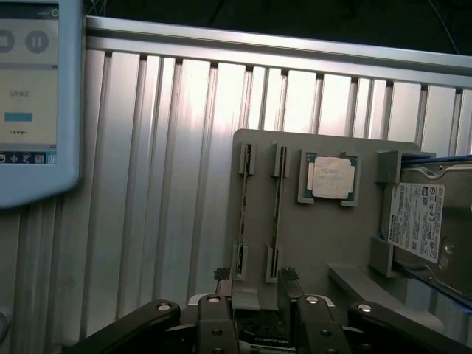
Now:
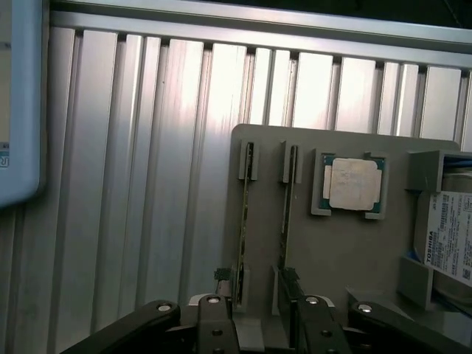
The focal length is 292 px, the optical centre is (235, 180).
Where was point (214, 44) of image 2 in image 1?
[219, 63]
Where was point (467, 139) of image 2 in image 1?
[426, 140]
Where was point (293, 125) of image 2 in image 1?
[284, 129]
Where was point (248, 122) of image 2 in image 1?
[247, 126]
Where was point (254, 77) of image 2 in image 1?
[252, 90]
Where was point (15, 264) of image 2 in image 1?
[55, 243]
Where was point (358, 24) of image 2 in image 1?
[336, 47]
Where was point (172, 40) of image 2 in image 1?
[184, 60]
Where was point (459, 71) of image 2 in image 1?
[419, 85]
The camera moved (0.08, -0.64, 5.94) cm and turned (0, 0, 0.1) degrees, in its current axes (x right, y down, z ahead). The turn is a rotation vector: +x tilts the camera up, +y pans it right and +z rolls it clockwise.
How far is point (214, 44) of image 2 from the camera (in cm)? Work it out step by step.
In image 1: (219, 63)
Lens distortion: small
With the camera's turn undone = (219, 63) rotated by (0, 0, -0.1) degrees = (219, 63)
Disparity in y = 63 - 44 = 19 px
Pixels from centre = 63 - 180 = -117 px
Depth = (focal length * move down - pixels from centre * move ahead) / disparity = (292 * (-0.64) - (-117) * 5.94) / 19 = (-186.88 - (-694.98)) / 19 = 508.1 / 19 = 26.7 cm
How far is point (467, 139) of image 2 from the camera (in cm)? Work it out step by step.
In image 1: (426, 140)
Lens distortion: small
With the camera's turn undone = (426, 140) rotated by (0, 0, -0.1) degrees = (426, 140)
Disparity in x = 426 - 467 = -41 px
Pixels from centre = 426 - 235 = 191 px
Depth = (focal length * move right - pixels from centre * move ahead) / disparity = (292 * 0.08 - 191 * 5.94) / (-41) = (23.36 - 1134.54) / (-41) = -1111.18 / (-41) = 27.1 cm
